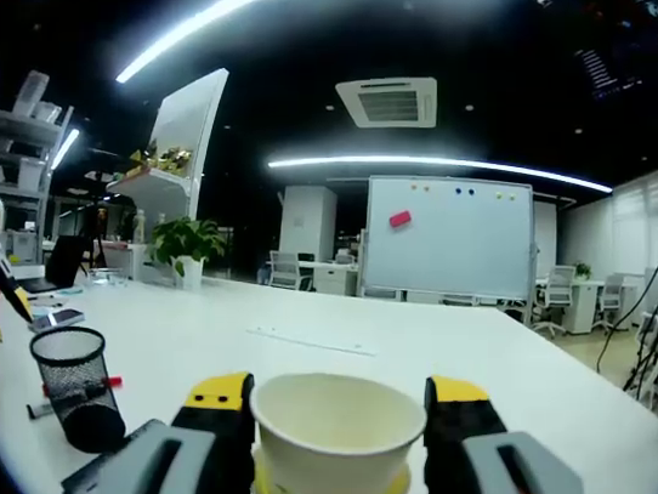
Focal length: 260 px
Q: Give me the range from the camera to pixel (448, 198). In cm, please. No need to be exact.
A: Around 120 centimetres
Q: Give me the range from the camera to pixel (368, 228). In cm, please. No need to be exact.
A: Around 135 centimetres
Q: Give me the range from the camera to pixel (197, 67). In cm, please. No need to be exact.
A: Around 193 centimetres
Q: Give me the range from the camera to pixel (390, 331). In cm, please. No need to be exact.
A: Around 62 centimetres
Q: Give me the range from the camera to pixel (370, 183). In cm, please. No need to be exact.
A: Around 136 centimetres
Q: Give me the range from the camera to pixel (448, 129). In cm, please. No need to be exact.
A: Around 287 centimetres
